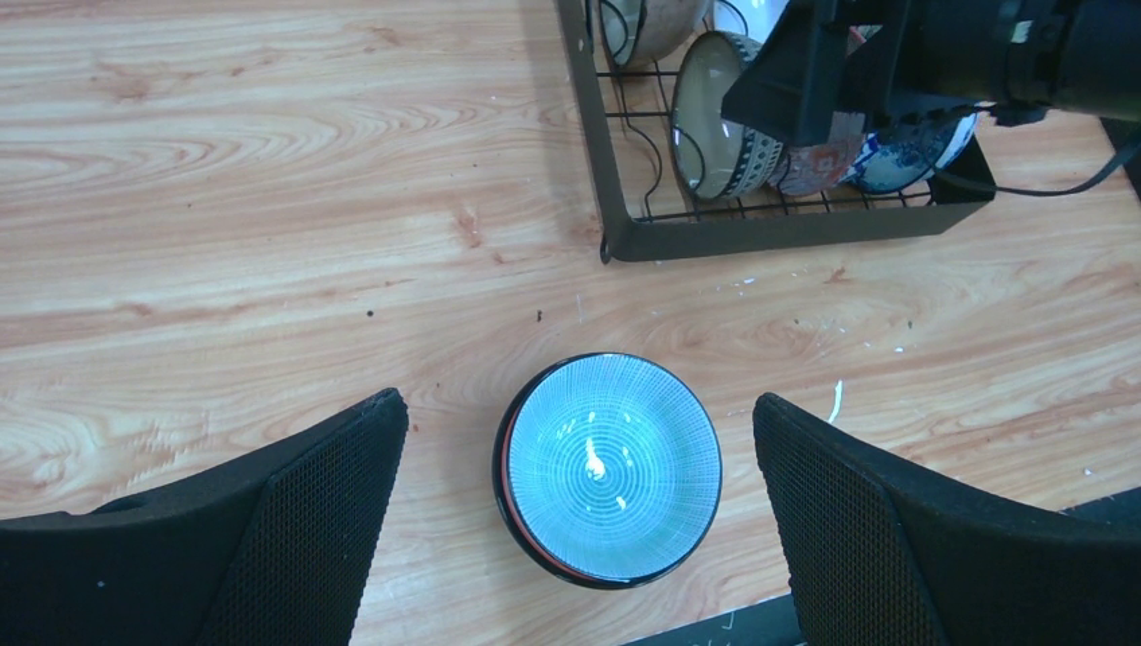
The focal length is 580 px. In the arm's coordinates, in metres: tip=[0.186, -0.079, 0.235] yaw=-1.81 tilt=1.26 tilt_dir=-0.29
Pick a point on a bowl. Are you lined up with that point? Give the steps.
Bowl: pixel (607, 454)
Spot straight below the gripper: (533, 477)
Offset right in the image: about 0.041 m
Offset up in the image: about 0.017 m
Image right, in the arm's axes = (cos(yaw), sin(yaw)) = (cos(-1.81), sin(-1.81)) = (-0.237, -0.972)
Image up, in the arm's axes = (-sin(yaw), cos(yaw)) = (0.972, -0.237)
Move = offset right * image right + offset up * image up = 0.041 * (-0.237, -0.972) + 0.017 * (0.972, -0.237) = (0.007, -0.044) m
New position = tip + move = (0.186, -0.079) + (0.007, -0.044) = (0.193, -0.123) m
Length of the move = sqrt(0.007^2 + (-0.044)^2) = 0.045 m
Lined up (within 0.02 m)? 0.045 >= 0.02, so no
